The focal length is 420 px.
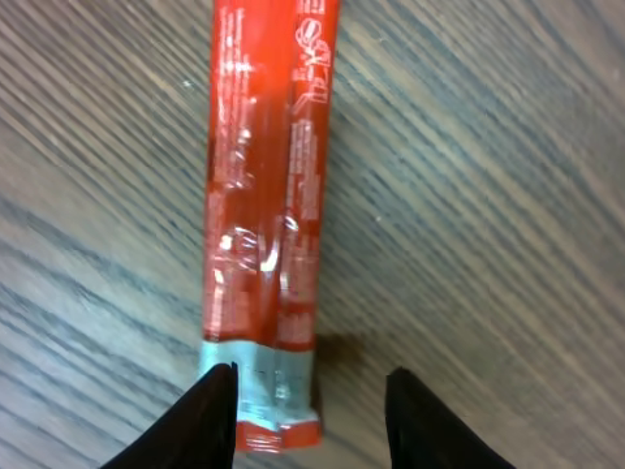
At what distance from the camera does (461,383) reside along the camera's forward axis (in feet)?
0.385

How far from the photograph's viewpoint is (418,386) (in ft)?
0.264

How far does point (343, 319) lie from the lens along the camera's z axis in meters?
0.115

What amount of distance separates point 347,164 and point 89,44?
71 millimetres

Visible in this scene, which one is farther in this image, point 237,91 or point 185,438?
point 237,91

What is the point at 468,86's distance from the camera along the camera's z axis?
107 mm

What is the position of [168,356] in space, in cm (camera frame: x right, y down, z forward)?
(-3.9, 3.3, 11.5)

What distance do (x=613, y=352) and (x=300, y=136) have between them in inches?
4.15

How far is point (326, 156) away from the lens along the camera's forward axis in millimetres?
108

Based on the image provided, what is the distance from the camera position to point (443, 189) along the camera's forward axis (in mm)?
110

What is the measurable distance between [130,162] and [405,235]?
7.4 centimetres

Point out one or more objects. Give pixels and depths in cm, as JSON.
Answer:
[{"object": "red stick packet", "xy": [267, 197], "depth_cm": 10.5}]

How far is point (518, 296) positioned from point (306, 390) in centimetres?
6.3

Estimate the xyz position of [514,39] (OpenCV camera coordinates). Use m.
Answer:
(0.051, -0.049, 0.106)

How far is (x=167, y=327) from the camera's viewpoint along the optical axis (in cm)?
11.4

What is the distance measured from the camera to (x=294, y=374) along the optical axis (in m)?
0.110
